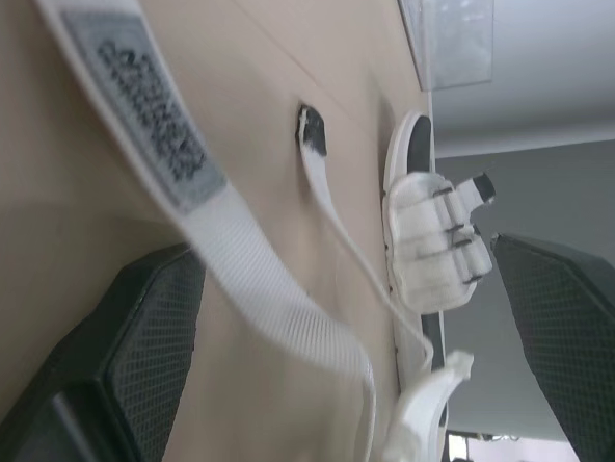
Q1. Tell me the distance from the viewpoint to the spot at pixel (59, 202). Measure in centimeters.
A1. 7.1 cm

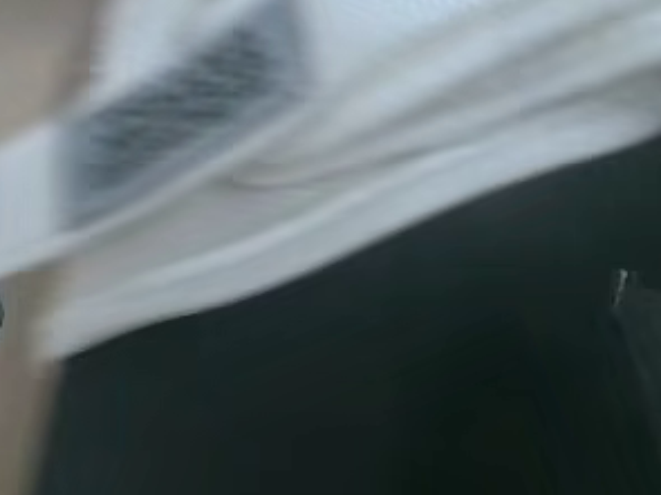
Q2. Tell me the distance from the viewpoint to the spot at pixel (256, 113). Measure in centimeters.
A2. 10.5 cm

